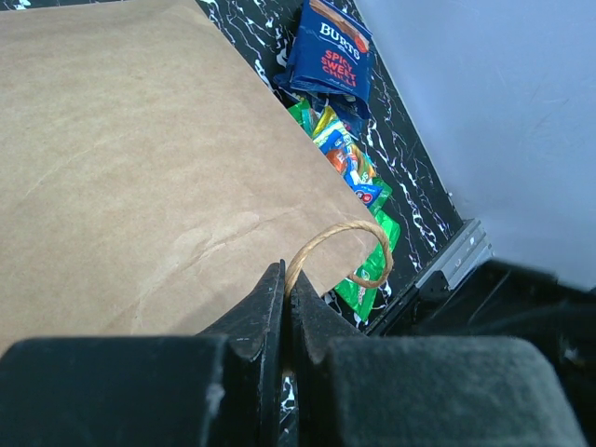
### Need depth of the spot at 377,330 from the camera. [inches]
22.1 in.

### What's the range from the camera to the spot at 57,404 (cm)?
2.9 cm.

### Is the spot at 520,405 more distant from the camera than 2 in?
No.

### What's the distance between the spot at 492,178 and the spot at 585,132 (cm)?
16.5 cm.

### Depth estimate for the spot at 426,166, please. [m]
0.713 m.

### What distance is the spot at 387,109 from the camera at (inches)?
26.7 in.

